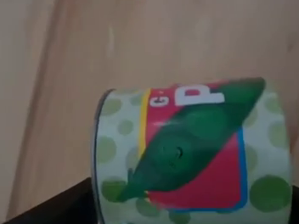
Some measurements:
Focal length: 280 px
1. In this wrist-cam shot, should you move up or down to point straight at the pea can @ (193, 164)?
up
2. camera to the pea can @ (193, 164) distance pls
7.0 centimeters
